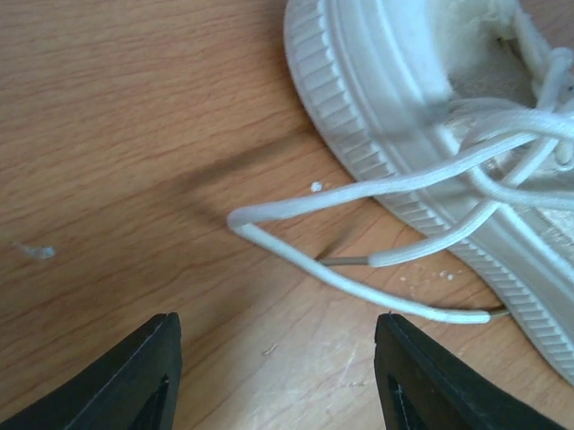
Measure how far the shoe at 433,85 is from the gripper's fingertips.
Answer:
~8.7 cm
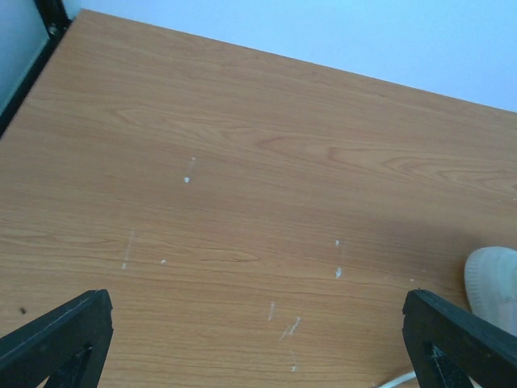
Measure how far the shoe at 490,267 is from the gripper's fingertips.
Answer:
~40.9 cm
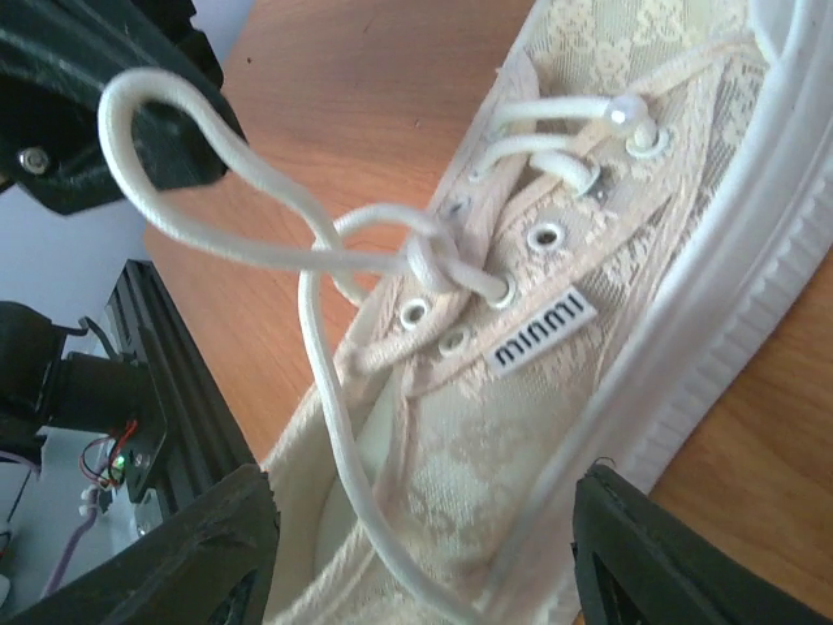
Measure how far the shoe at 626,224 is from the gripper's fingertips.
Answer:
~7.0 cm
